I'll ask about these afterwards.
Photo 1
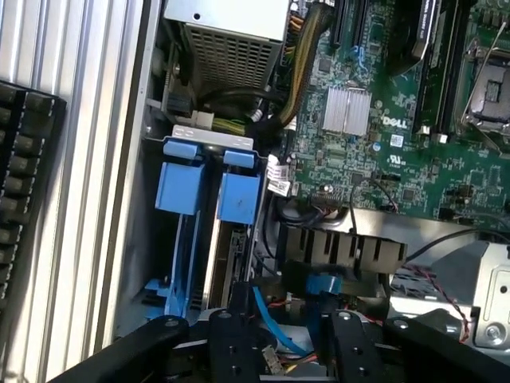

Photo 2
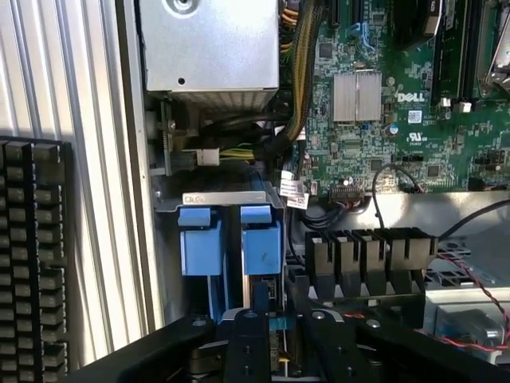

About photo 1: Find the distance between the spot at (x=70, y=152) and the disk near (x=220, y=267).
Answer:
23.4 cm
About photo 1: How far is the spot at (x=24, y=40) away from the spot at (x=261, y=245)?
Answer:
31.4 cm
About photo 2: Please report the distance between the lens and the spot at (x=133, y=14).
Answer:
13.8 cm
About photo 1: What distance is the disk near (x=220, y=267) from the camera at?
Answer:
18.4 cm
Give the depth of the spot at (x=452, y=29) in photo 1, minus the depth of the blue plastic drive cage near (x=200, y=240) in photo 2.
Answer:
13.3 cm
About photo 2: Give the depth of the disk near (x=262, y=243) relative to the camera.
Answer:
17.5 cm
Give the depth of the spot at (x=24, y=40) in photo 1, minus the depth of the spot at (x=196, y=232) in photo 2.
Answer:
13.9 cm
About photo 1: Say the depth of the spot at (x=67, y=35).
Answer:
31.4 cm
